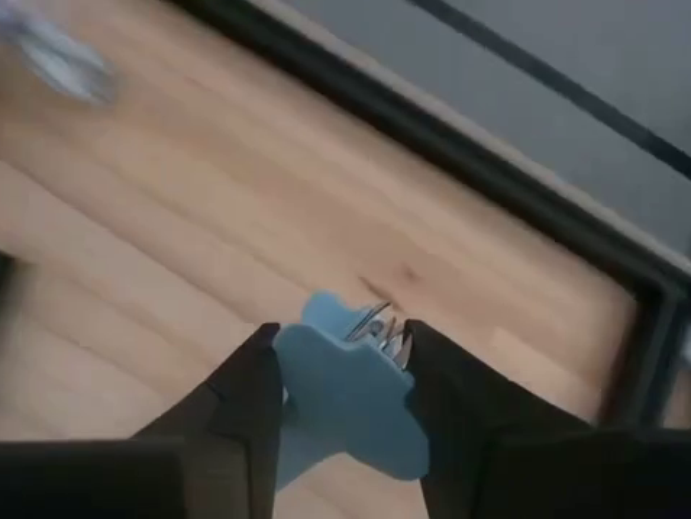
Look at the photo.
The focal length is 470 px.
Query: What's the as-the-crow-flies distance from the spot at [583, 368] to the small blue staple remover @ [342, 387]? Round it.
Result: Roughly 22 cm.
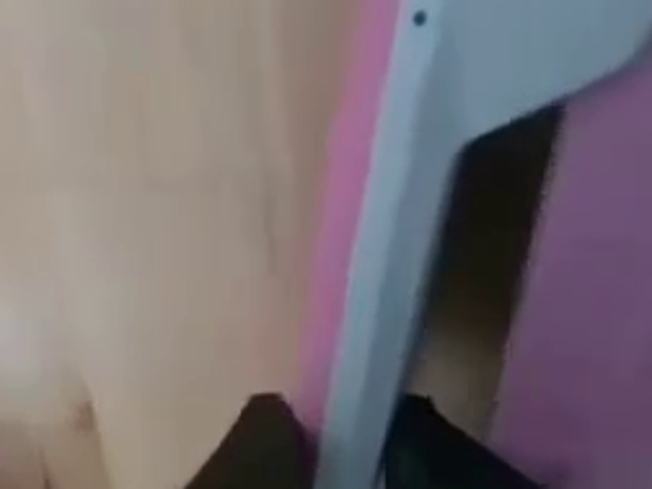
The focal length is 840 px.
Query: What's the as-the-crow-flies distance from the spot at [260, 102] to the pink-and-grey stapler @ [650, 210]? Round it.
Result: Roughly 6 cm.
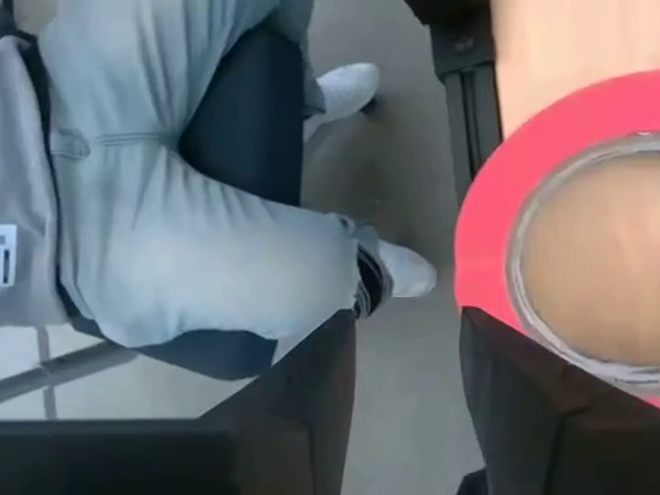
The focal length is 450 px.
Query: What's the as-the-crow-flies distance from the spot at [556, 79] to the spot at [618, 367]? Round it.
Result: Roughly 10 cm.
